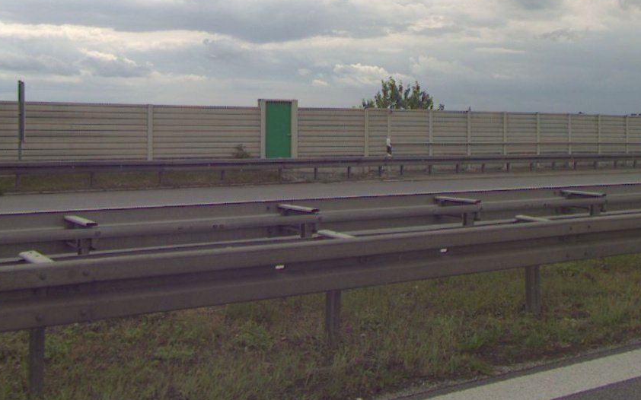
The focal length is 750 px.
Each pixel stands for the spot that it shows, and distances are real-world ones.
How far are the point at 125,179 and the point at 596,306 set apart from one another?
15.0 meters

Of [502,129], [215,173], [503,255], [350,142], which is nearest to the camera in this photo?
[503,255]

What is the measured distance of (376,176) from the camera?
900 inches

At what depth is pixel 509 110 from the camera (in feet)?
101

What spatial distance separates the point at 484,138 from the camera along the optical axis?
98.3 feet

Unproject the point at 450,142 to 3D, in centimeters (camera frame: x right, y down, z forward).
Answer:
(466, -209, 2884)

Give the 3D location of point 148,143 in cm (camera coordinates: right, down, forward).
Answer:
(-505, -157, 2161)

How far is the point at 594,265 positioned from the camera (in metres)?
7.92

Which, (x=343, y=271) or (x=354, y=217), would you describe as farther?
(x=354, y=217)

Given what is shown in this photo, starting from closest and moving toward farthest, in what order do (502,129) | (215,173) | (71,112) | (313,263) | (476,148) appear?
1. (313,263)
2. (71,112)
3. (215,173)
4. (476,148)
5. (502,129)

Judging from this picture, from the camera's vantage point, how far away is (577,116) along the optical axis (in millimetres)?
33478

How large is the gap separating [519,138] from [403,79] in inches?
222

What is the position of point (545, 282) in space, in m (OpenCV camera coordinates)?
(1.87, 0.65, 6.95)

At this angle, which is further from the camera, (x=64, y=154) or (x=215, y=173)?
(x=215, y=173)

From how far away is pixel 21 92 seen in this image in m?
18.0

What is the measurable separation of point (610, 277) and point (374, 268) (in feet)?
11.3

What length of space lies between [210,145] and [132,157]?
12.9ft

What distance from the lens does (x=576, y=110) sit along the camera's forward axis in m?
33.5

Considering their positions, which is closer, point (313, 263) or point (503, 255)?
point (313, 263)

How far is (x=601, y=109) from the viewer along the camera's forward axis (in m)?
34.5

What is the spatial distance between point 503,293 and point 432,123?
2201 cm

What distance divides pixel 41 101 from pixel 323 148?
970cm

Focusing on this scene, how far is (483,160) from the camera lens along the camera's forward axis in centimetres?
3005
